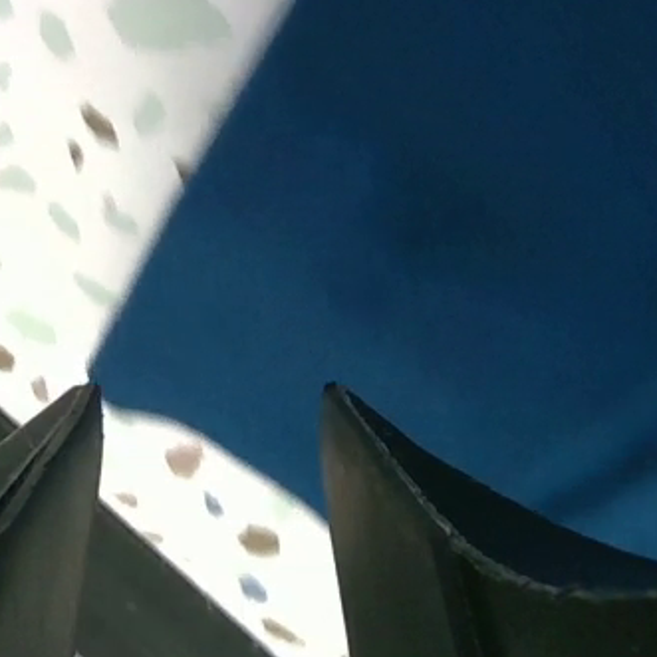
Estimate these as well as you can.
The fingertips would draw level with the blue cloth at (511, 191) after a forward move of 3.3 cm.
Centering the tool tip on the blue cloth calls for a sideways translation of 5.9 cm to the right.
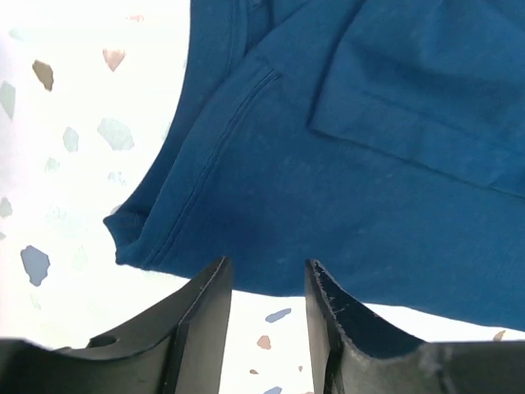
The fingertips would draw level with the navy cloth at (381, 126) after a forward move of 7.2 cm.
Centering the tool tip on the navy cloth calls for a sideways translation of 5.6 cm to the right.
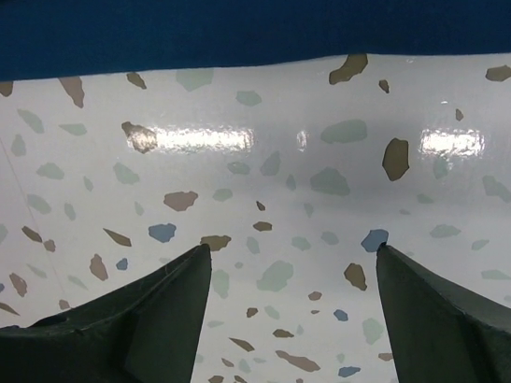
The fingertips would draw level with the navy cloth at (106, 25) after a forward move of 8.2 cm.
Centering the tool tip on the navy cloth at (106, 25) calls for a sideways translation of 8.2 cm to the left.
